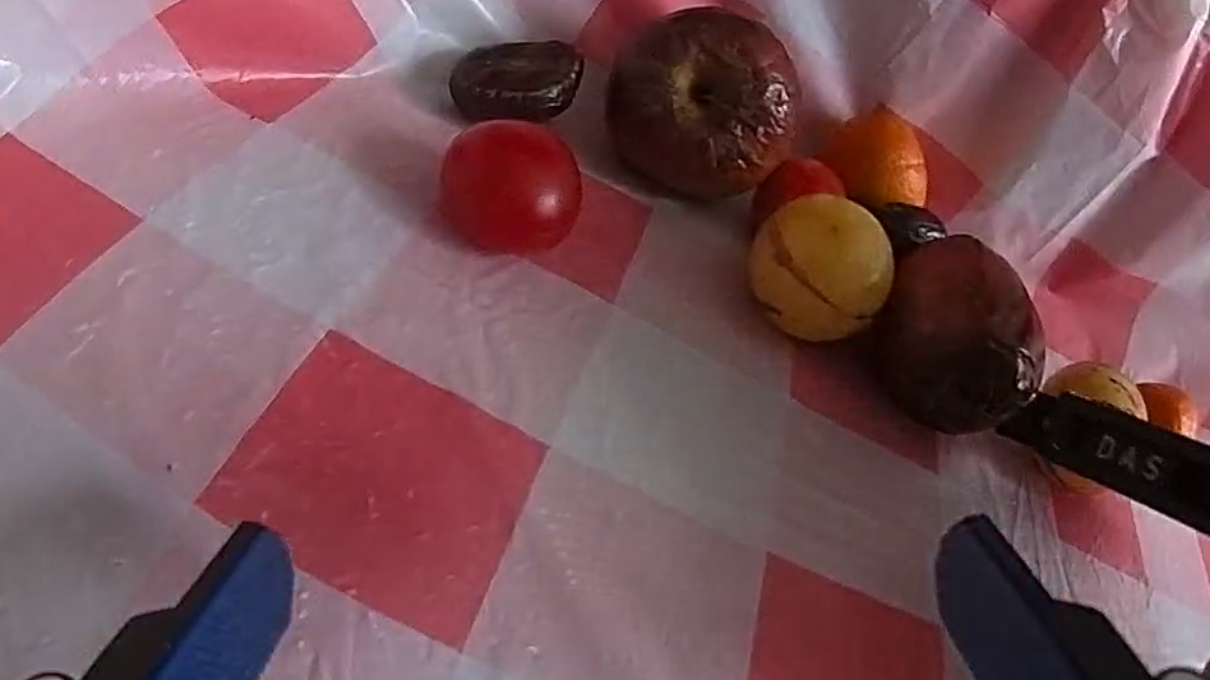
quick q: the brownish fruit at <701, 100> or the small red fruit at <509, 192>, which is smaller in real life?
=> small red fruit
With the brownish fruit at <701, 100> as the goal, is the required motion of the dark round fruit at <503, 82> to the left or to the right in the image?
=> right
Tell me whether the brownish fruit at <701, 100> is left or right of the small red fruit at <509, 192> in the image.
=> right
